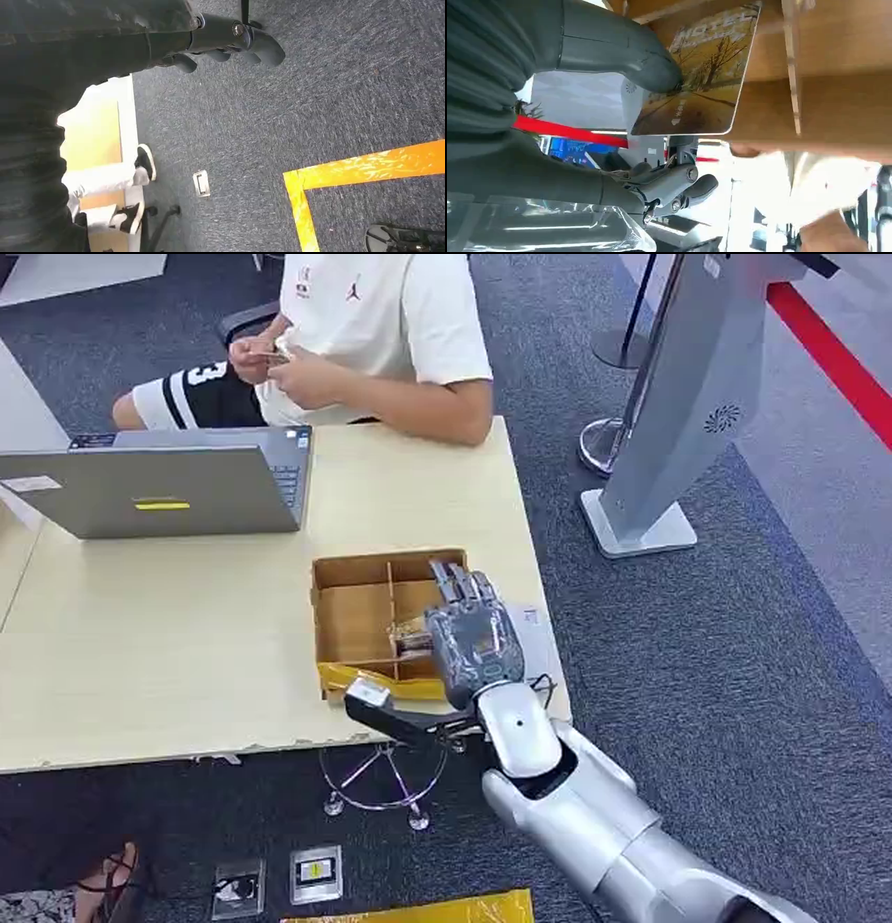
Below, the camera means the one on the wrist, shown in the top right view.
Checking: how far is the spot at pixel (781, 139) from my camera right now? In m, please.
Maybe 0.20 metres.
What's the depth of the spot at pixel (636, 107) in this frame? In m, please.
It's 1.19 metres away.
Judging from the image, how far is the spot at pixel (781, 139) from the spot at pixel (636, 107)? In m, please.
approx 1.03 metres
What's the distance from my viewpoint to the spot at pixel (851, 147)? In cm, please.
Estimated at 17 centimetres.
